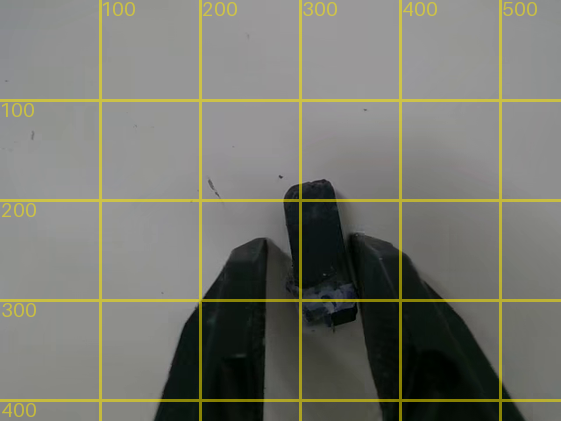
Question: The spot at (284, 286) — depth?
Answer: 0.107 m

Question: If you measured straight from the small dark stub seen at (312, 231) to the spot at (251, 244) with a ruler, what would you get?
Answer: 0.017 m

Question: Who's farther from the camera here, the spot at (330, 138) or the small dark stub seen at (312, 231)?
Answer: the spot at (330, 138)

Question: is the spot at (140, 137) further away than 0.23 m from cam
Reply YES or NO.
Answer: NO

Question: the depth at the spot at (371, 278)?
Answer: 0.080 m

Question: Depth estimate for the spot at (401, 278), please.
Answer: 0.071 m

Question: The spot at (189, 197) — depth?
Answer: 0.113 m

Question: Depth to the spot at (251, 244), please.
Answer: 0.093 m

